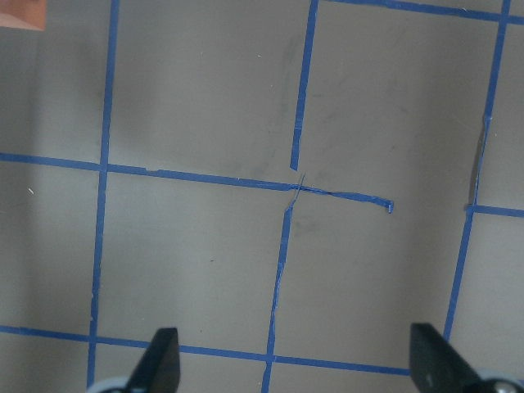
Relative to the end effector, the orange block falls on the left.
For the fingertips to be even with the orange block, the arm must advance 23.5 cm.
